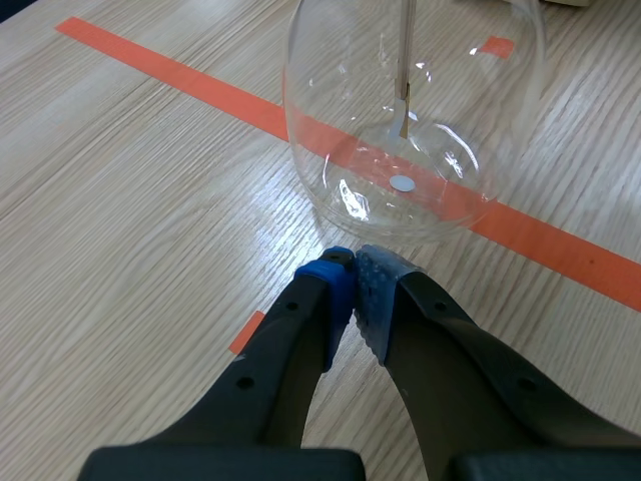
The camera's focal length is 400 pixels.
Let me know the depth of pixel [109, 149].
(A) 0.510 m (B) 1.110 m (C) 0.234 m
C
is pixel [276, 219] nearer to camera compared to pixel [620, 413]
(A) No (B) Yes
A
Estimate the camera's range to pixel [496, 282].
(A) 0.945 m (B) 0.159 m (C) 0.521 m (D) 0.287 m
B
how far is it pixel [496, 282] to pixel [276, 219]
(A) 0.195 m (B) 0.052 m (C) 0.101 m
C
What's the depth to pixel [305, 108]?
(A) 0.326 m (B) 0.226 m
B
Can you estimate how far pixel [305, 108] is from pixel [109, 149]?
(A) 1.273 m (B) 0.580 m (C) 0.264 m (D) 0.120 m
D
